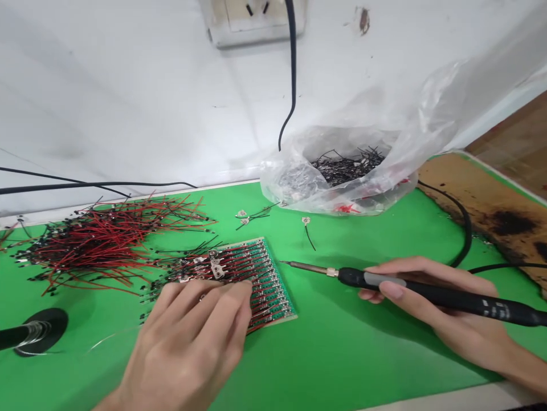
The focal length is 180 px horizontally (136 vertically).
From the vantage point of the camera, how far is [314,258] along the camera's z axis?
0.254 metres

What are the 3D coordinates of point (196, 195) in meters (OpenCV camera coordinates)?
(-0.142, -0.025, 0.322)

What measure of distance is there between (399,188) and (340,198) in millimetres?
69

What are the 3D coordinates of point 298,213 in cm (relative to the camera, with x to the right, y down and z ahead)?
(3.9, 1.7, 30.0)

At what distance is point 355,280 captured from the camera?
0.593 ft

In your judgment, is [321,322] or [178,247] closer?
[321,322]

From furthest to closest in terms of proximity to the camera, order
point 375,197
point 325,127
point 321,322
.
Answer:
point 325,127 > point 375,197 > point 321,322

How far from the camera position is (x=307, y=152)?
0.344m

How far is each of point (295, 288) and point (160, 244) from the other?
0.209 m

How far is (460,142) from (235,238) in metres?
0.495

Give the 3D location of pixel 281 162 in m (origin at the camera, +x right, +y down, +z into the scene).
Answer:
(0.009, -0.074, 0.241)

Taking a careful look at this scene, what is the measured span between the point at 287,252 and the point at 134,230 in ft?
0.766

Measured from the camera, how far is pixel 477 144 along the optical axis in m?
0.372

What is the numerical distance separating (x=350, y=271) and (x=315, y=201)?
125mm

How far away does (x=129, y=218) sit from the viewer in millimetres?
269

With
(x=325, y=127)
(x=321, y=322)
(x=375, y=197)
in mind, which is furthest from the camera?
(x=325, y=127)

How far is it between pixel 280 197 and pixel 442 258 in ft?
0.786

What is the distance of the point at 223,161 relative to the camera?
311 mm

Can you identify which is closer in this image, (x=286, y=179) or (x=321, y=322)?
(x=321, y=322)

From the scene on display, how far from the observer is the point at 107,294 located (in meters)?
0.220

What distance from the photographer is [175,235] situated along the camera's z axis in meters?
0.267

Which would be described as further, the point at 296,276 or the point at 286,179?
the point at 286,179

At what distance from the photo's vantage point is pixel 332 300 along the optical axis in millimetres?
225
